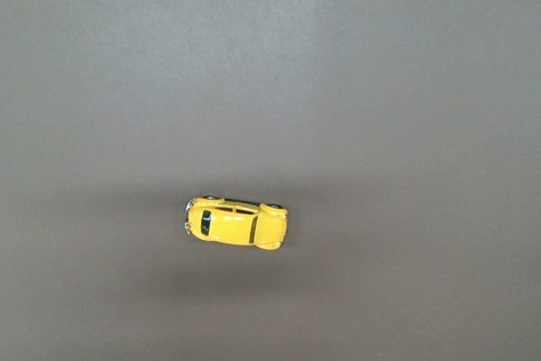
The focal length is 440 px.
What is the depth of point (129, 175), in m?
0.471
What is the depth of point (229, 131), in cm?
46.0
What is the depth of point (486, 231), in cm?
50.0
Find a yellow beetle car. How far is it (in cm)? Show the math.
Position in the image: (232, 222)
Edges: (185, 215), (286, 229)
Size in the image = √((286 - 185)² + (229 - 215)²) = 102 px
True size ≈ 10.7 cm
Depth = focal length × true size / size in the image = 440 × 10.7 / 102 = 46.2 cm
